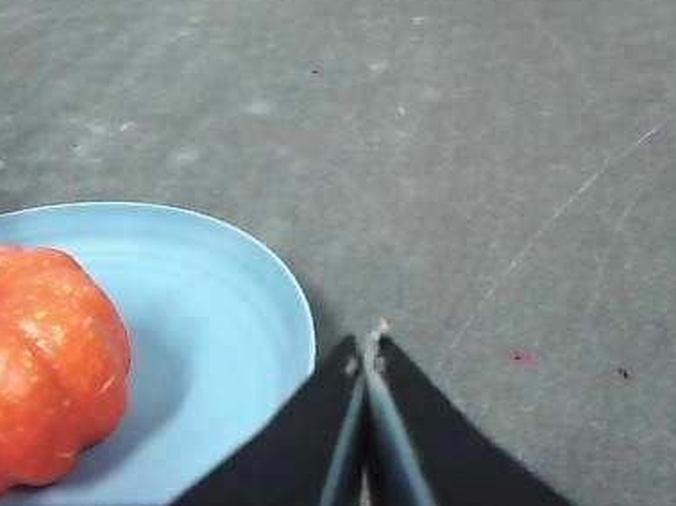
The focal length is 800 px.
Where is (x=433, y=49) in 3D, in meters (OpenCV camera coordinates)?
(0.063, -0.136, 0.526)

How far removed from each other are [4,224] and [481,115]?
0.252 metres

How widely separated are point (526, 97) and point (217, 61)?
205mm

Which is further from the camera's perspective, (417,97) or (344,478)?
(417,97)

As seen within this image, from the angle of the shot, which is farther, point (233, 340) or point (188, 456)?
point (233, 340)

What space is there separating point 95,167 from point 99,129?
0.139 feet

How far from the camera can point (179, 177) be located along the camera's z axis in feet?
1.361

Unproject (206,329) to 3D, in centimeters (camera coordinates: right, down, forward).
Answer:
(-5.1, 3.0, 31.6)

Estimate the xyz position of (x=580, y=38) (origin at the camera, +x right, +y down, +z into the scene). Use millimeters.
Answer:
(161, -143, 524)

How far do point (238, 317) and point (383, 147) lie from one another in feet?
0.493

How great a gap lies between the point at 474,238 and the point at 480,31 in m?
0.239

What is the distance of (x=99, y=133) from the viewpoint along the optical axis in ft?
1.500

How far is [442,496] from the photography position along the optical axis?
3.23 inches

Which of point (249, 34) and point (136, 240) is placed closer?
point (136, 240)

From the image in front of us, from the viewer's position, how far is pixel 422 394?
106 mm

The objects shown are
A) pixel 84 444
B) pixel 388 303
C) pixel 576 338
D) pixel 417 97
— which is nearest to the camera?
pixel 84 444

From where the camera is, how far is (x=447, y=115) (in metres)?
0.450

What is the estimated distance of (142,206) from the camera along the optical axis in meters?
0.350

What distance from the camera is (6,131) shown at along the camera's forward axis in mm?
465

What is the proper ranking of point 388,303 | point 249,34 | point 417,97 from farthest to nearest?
point 249,34, point 417,97, point 388,303

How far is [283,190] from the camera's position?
399mm

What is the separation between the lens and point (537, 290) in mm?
327

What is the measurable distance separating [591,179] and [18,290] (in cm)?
26.3
